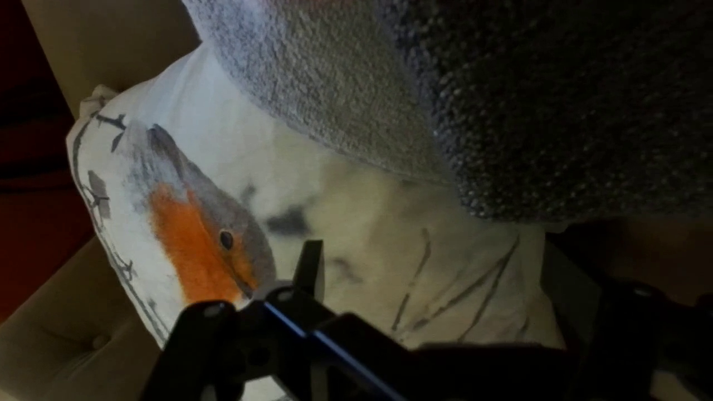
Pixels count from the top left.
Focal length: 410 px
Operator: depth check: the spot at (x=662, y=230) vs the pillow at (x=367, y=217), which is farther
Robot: the spot at (x=662, y=230)
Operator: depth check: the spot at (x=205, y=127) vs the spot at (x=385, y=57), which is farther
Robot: the spot at (x=205, y=127)
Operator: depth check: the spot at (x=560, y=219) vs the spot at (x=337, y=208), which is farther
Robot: the spot at (x=337, y=208)
